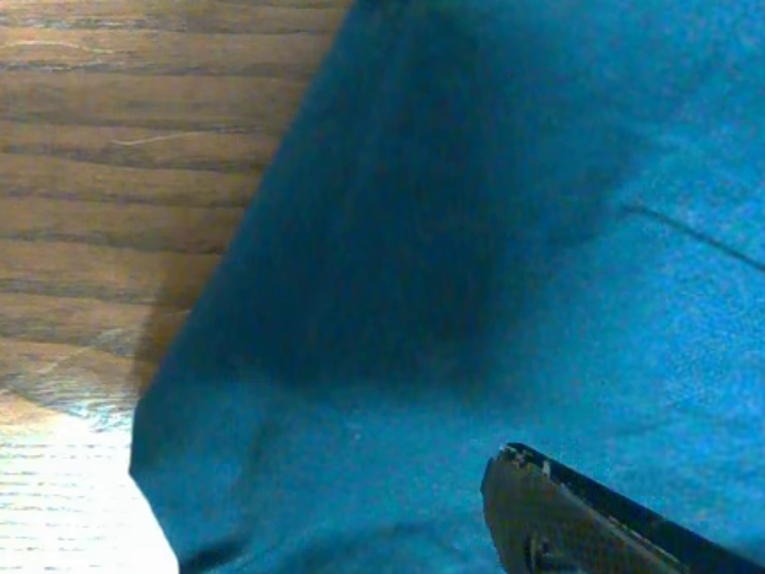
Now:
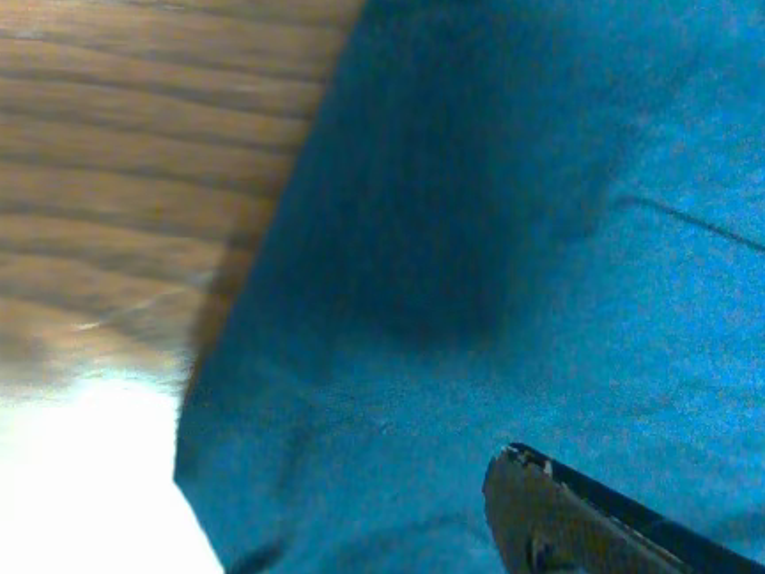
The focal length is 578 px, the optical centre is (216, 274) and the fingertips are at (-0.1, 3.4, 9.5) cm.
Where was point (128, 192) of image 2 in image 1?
[94, 220]
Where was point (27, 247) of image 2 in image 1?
out of view
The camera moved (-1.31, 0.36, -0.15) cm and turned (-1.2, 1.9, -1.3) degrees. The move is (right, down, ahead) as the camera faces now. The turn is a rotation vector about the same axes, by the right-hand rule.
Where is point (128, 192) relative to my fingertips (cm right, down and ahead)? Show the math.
In image 1: (94, 220)
Lens distortion: small
Without the rotation = (94, 220) rotated by (1.2, -1.9, 1.3) degrees = (75, 204)
Disparity in x = 75 - 128 = -53 px
Pixels from centre = 75 - 216 = -141 px
Depth = (focal length * move right - pixels from centre * move ahead) / disparity = (578 * (-1.31) - (-141) * (-0.15)) / (-53) = (-757.18 - 21.15) / (-53) = -778.33 / (-53) = 14.7 cm
Right of the camera = (x - centre x) * depth / focal length = (128 - 216) * 14.7 / 578 = -2.2 cm
Down from the camera = (y - centre y) * depth / focal length = (192 - 274) * 14.7 / 578 = -2.1 cm
Offset = (right, down, depth) - fingertips = (-2.2, -2.1, 14.7) - (-0.1, 3.4, 9.5) = (-2.1, -5.5, 5.2) cm
Between the fingers? no
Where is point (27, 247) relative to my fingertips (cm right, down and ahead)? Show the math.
In image 1: out of view, so can't triangulate
Estimated depth ≈ 14.0 cm
Right of the camera = (x - centre x) * depth / focal length = (27 - 216) * 14.0 / 578 = -4.6 cm
Down from the camera = (y - centre y) * depth / focal length = (247 - 274) * 14.0 / 578 = -0.7 cm
Offset = (right, down, depth) - fingertips = (-4.6, -0.7, 14.0) - (-0.1, 3.4, 9.5) = (-4.5, -4.1, 4.5) cm
Between the fingers? no
